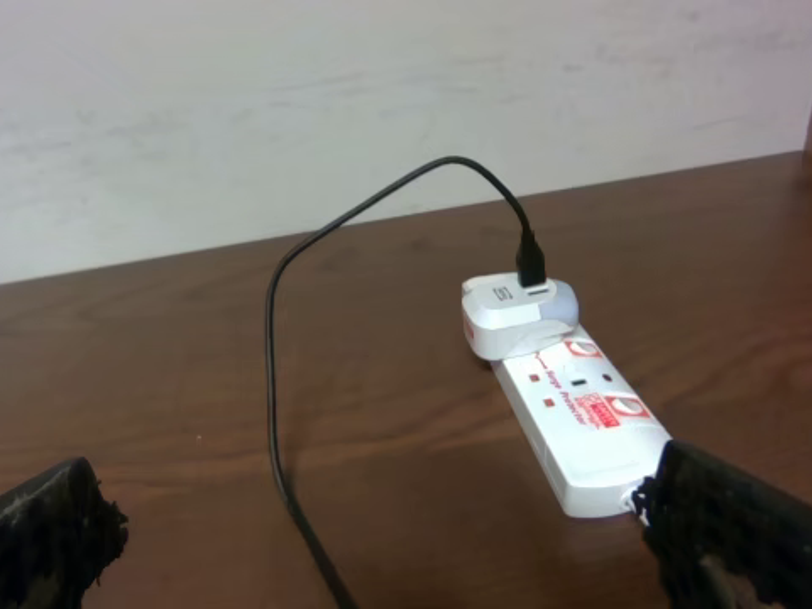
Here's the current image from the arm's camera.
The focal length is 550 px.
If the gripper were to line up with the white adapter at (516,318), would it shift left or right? Right
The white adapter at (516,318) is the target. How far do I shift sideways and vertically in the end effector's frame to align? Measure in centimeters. 9.1 centimeters right, 7.5 centimeters down
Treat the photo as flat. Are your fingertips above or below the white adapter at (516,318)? Below
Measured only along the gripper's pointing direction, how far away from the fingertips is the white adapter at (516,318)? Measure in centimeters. About 22.5 centimeters
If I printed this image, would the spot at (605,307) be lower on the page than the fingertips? No
